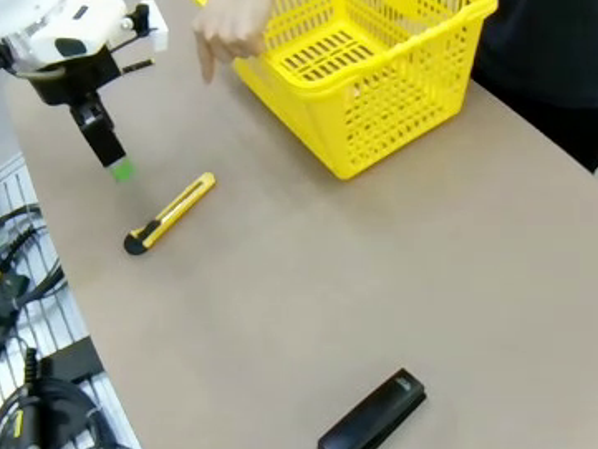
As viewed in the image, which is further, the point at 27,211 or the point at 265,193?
the point at 27,211

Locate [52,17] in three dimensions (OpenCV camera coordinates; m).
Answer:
(-0.232, -0.196, 0.512)

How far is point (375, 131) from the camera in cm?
67.5

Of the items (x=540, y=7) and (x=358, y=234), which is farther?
(x=540, y=7)

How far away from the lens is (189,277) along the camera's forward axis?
699mm

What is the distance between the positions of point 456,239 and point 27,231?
0.742 meters

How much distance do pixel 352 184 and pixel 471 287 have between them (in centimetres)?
19.8

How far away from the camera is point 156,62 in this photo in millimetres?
970

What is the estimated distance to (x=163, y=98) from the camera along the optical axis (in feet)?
2.971

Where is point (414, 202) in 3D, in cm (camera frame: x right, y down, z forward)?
(13.4, -2.6, 69.1)

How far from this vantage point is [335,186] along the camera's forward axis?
0.731 m

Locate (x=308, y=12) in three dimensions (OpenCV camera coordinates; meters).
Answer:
(0.009, -0.321, 0.877)

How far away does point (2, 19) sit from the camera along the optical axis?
49.3 centimetres

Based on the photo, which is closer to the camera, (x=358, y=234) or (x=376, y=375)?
(x=376, y=375)

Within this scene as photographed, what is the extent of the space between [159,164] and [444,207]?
0.391 m

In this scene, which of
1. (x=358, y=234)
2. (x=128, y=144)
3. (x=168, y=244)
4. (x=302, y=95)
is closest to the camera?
(x=302, y=95)

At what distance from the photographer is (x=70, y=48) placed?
511mm

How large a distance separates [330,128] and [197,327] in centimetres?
25.9

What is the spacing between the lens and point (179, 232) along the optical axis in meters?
0.741

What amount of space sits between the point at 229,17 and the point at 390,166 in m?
0.284

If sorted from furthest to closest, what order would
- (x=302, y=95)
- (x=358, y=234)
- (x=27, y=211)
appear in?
(x=27, y=211) → (x=358, y=234) → (x=302, y=95)

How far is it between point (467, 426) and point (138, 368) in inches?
14.12

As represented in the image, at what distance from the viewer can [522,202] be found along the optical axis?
66.1cm
